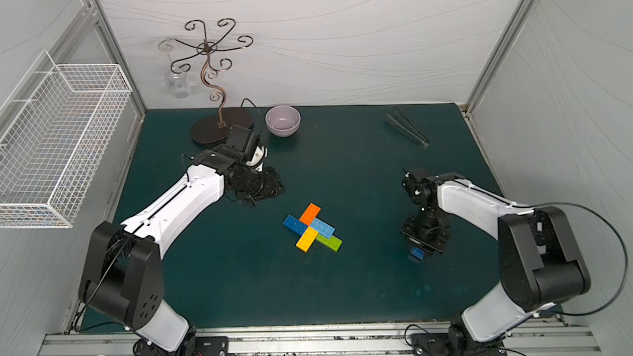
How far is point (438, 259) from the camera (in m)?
0.885
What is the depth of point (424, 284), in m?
0.853
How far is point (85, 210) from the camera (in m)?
0.636
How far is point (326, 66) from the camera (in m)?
1.159
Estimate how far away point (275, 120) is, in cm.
115.1
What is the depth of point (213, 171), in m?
0.601
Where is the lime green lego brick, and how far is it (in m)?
(334, 243), 0.913 m
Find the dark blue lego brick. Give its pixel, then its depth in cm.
(290, 221), 94.1 cm
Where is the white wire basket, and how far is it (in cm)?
(72, 115), 77.7 cm
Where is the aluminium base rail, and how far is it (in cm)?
(391, 351), 77.2 cm
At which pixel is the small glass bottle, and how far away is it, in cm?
(178, 83), 100.5 cm
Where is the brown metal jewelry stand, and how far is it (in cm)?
(209, 131), 114.3 cm
